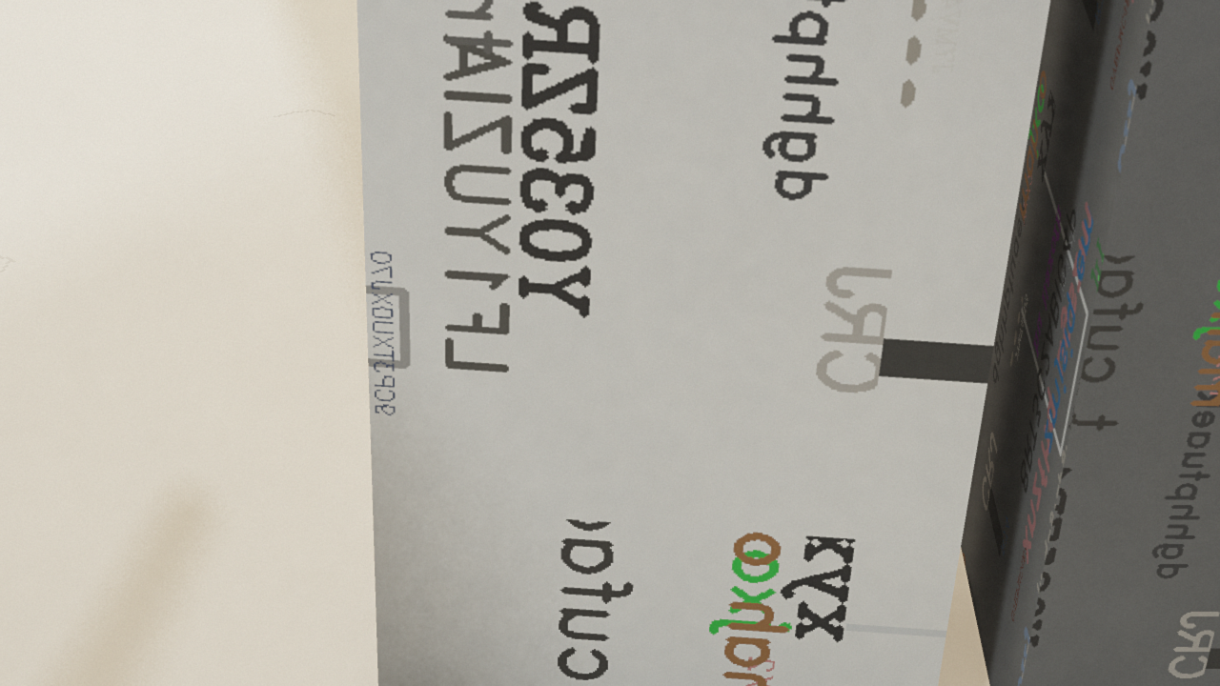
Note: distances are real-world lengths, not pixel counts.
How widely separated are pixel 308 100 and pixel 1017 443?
0.229 meters

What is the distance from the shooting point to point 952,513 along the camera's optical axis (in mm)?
390

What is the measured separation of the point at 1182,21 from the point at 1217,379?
0.063 m

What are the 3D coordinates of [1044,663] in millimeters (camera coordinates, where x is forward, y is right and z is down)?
(402, 71, 52)

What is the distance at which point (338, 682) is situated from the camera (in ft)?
1.399

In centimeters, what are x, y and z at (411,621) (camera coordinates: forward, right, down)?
(41.3, -3.3, 4.7)

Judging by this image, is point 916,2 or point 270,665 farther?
point 270,665

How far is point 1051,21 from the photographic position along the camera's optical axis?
15.25 inches

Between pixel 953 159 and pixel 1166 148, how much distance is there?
3.0 cm

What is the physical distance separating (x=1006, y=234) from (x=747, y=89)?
45mm

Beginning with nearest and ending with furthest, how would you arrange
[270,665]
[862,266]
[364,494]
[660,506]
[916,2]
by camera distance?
[916,2]
[862,266]
[660,506]
[270,665]
[364,494]

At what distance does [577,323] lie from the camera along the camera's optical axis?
14.66 inches

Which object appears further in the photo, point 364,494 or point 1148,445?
point 364,494

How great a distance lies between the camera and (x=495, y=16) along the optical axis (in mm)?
341

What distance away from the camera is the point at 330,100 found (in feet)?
1.892

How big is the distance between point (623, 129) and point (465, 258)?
0.033 meters

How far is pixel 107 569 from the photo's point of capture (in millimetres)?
447

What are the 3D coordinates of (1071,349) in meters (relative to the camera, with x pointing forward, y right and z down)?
(0.371, 0.070, 0.001)

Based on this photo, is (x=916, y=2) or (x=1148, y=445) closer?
(x=916, y=2)

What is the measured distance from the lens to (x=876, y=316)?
0.368 m

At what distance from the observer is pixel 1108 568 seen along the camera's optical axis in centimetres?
38.9

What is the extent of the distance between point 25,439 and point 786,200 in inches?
7.36

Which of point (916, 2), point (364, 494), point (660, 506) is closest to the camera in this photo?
point (916, 2)
